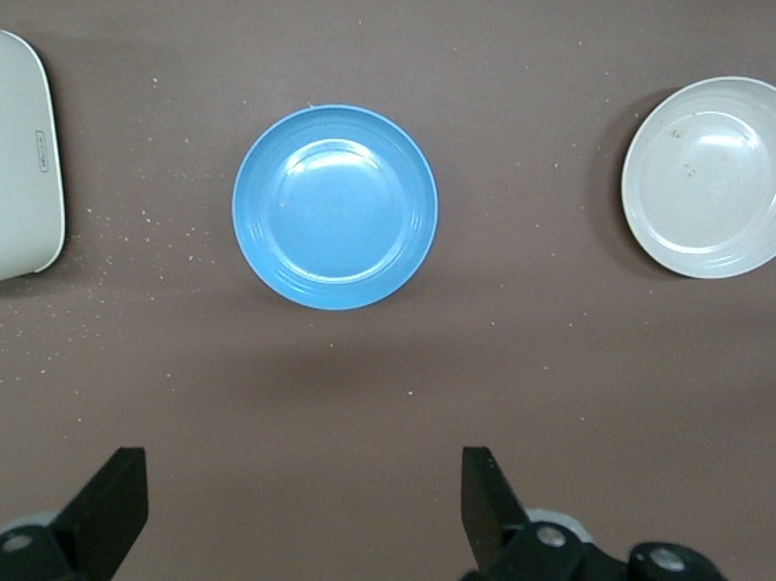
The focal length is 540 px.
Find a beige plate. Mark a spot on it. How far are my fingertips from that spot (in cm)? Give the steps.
Where the fingertips would meet: pixel (306, 458), depth: about 16.4 cm
Beige plate: pixel (709, 196), depth: about 54.7 cm
Ahead = object depth - fingertip depth = 54.7 - 16.4 = 38.3 cm
Right of the fingertips: about 39.2 cm
Down from the fingertips: about -12.5 cm
Distance = sqrt(ahead^2 + right^2 + down^2) = sqrt(38.3^2 + 39.2^2 + (-12.5)^2) = 56.2 cm
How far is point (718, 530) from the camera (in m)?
0.611
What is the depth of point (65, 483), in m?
0.579
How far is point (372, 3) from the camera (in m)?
0.515
